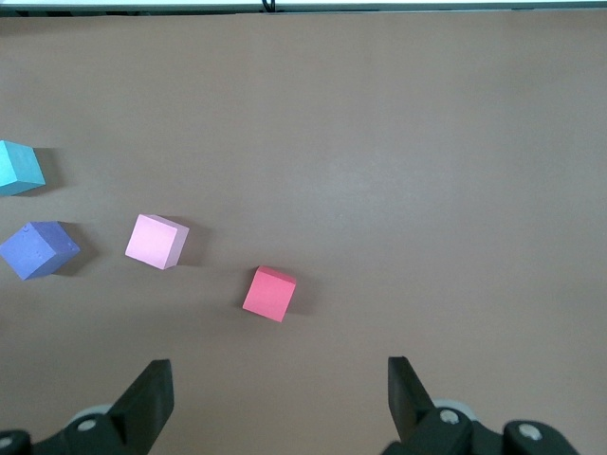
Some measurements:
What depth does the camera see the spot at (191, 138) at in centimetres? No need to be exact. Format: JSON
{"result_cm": 58}
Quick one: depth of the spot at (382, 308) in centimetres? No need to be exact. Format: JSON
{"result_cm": 59}
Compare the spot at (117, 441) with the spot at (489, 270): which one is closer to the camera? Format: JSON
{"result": "spot at (117, 441)"}
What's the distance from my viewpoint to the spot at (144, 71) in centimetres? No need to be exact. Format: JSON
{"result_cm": 57}
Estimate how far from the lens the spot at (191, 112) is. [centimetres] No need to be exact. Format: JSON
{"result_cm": 57}
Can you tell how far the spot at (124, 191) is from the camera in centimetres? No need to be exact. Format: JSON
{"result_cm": 58}
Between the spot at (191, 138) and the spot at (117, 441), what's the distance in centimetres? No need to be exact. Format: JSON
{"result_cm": 54}
